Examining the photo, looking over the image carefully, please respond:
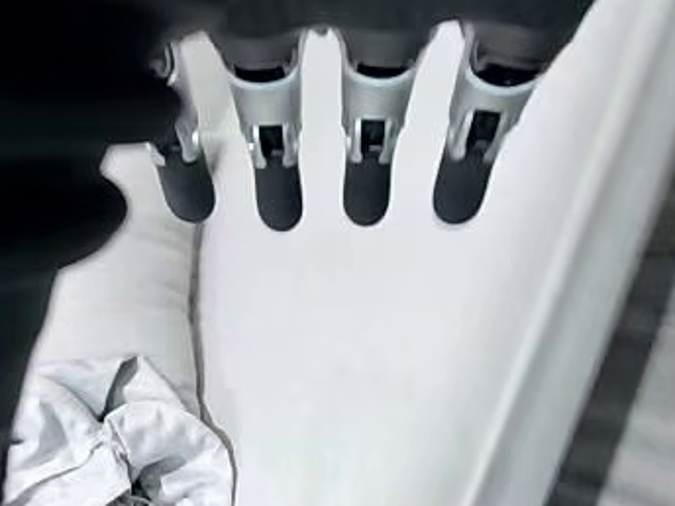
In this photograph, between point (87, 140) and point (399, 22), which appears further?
point (399, 22)

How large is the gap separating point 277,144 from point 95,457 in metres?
0.406

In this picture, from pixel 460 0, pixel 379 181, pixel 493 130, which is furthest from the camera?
pixel 379 181

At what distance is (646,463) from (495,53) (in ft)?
2.009

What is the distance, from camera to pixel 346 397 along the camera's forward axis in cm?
43.4

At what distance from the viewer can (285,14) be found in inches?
3.26

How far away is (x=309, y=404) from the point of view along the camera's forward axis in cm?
46.0

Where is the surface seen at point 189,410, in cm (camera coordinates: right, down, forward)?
(-13.9, 14.8, 56.0)

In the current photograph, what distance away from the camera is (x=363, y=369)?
42.9cm

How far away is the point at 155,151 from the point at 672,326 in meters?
0.622

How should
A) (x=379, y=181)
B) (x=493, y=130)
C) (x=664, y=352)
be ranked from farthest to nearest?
(x=664, y=352)
(x=379, y=181)
(x=493, y=130)

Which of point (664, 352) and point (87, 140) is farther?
point (664, 352)

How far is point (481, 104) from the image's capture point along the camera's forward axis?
0.454 ft

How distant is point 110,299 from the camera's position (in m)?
0.635

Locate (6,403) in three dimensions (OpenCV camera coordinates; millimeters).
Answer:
(-37, 17, 66)

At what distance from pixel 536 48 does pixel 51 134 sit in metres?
0.078

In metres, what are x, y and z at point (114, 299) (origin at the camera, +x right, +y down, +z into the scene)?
(-0.235, 0.048, 0.636)

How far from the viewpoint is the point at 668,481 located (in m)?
0.593

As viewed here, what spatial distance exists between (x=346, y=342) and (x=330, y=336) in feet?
0.058

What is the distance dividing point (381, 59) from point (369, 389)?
1.028 ft

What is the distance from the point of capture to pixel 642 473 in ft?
1.995

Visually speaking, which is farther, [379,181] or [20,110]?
[379,181]

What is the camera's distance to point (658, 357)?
0.643 meters
